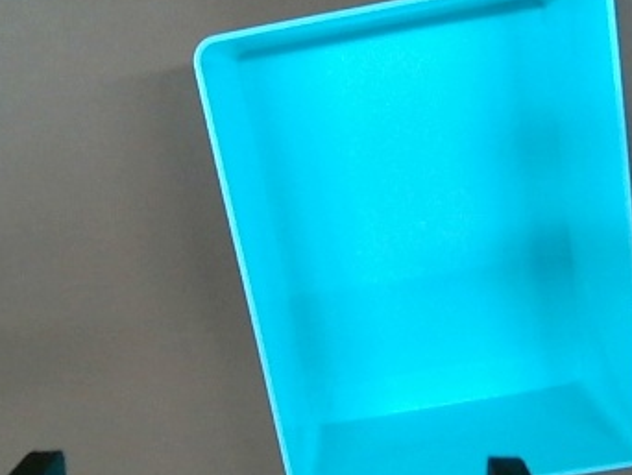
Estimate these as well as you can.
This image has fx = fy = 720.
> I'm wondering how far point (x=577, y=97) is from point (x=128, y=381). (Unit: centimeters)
Around 34.7 centimeters.
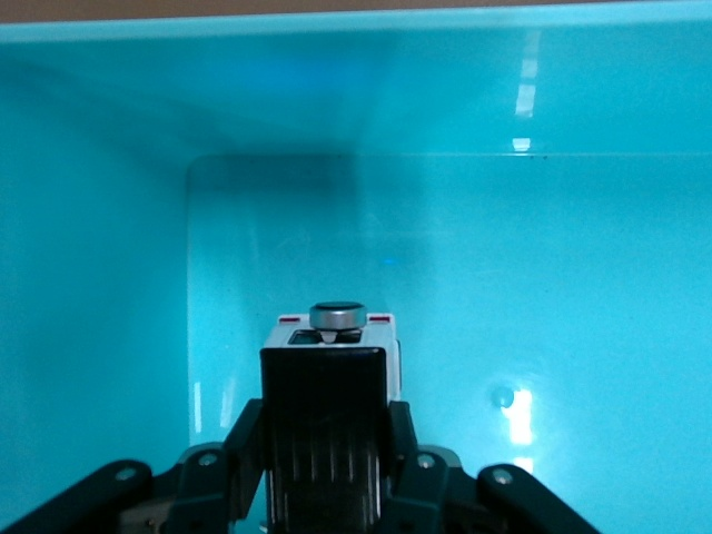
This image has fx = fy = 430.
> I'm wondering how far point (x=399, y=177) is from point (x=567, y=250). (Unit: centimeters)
Around 8.9 centimeters.
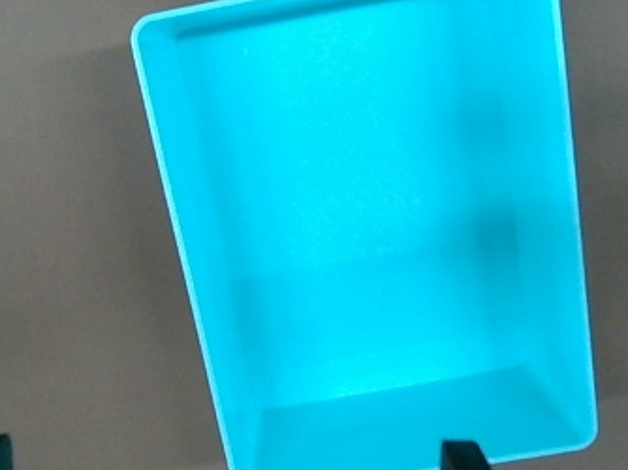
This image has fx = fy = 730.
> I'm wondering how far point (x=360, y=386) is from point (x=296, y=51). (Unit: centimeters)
Around 23.1 centimeters.
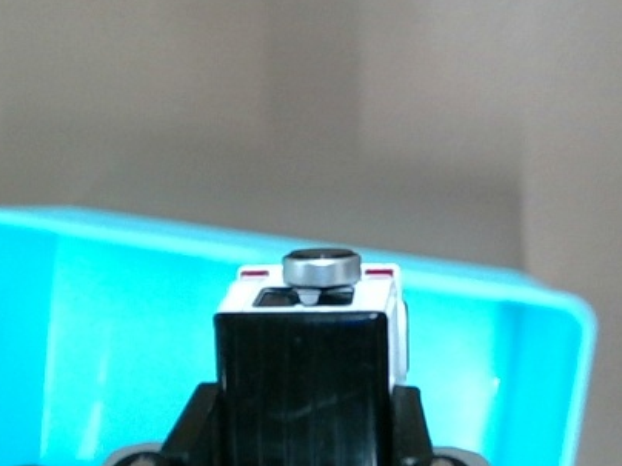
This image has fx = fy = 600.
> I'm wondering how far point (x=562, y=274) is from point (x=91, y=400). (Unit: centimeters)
Around 29.6 centimeters.
